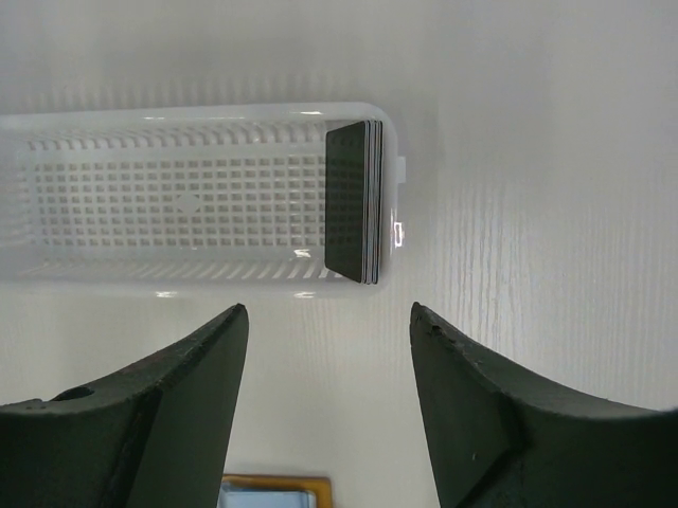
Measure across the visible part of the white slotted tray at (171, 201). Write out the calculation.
True size ≈ 12.2 cm
Opposite edges: (201, 107), (201, 291)
Size in the image = 291 − 107 = 184 px
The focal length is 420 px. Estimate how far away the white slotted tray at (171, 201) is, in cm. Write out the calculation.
Depth = focal length × true size ÷ size in the image = 420 × 12.2 ÷ 184 = 27.8 cm
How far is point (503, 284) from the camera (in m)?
0.266
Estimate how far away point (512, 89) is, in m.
0.248
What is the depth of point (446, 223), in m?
0.264
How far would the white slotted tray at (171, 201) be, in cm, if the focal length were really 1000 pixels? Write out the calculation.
Depth = focal length × true size ÷ size in the image = 1000 × 12.2 ÷ 184 = 66.3 cm
